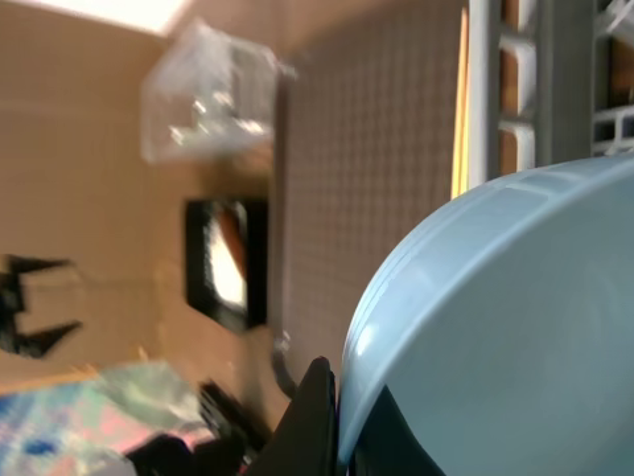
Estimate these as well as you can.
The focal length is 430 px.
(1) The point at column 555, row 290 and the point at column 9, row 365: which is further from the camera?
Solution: the point at column 9, row 365
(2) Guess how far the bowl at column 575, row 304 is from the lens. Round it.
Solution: 11 centimeters
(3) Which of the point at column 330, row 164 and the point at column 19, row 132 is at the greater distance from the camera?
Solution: the point at column 19, row 132
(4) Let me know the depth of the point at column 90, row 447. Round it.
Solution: 107 centimeters
